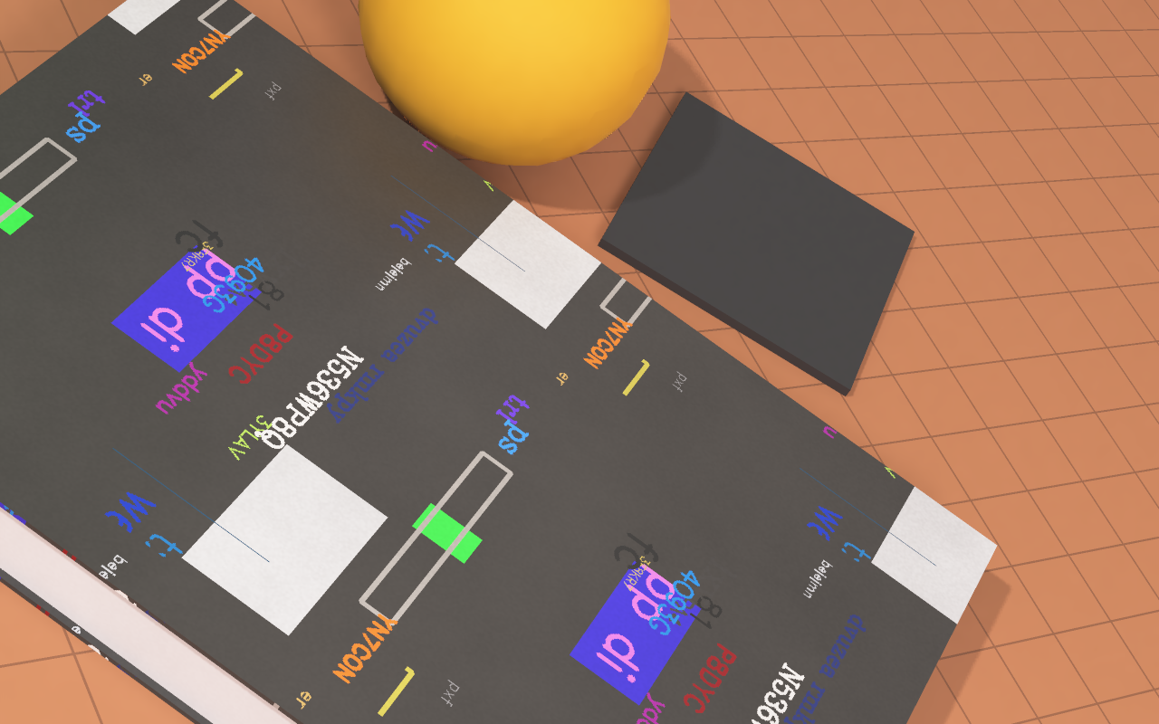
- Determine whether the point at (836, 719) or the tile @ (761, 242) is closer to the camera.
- the point at (836, 719)
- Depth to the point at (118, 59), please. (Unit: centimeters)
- around 48.6 cm
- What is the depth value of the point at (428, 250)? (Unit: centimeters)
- around 48.8 cm
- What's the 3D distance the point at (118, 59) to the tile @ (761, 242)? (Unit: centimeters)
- around 15.2 cm
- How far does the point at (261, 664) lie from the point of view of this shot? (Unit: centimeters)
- around 40.7 cm
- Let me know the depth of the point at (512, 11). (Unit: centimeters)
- around 49.5 cm
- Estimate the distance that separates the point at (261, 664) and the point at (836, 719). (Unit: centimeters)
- around 10.9 cm
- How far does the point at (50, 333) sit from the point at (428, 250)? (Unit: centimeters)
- around 8.4 cm
